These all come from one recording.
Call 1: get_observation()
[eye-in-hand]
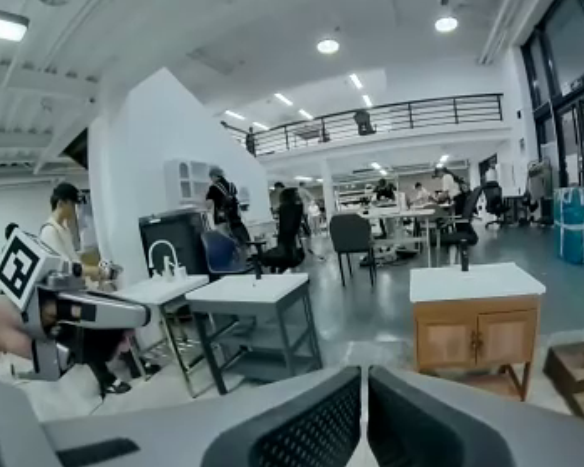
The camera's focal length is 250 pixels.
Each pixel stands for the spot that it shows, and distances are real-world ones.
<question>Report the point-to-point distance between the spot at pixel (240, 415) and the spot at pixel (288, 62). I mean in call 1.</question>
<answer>742 centimetres.</answer>
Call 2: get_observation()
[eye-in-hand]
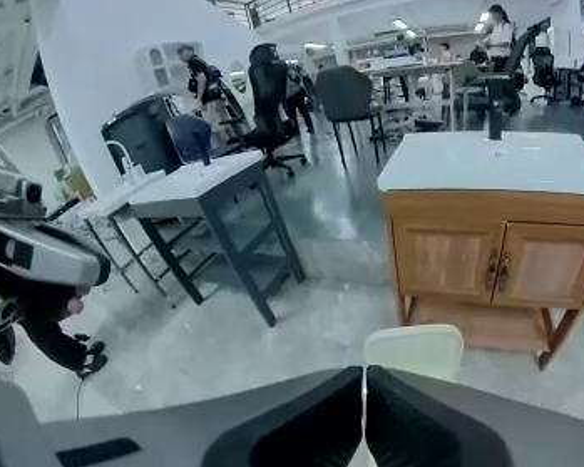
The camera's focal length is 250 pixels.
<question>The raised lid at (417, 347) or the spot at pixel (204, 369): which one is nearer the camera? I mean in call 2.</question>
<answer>The raised lid at (417, 347).</answer>
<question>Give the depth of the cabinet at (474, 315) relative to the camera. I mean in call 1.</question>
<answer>85 centimetres.</answer>
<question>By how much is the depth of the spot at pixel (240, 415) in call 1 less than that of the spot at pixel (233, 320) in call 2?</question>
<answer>140 centimetres.</answer>
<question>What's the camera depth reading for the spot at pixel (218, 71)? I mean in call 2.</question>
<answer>305 centimetres.</answer>
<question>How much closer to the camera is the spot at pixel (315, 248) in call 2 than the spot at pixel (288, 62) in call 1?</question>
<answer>465 centimetres.</answer>
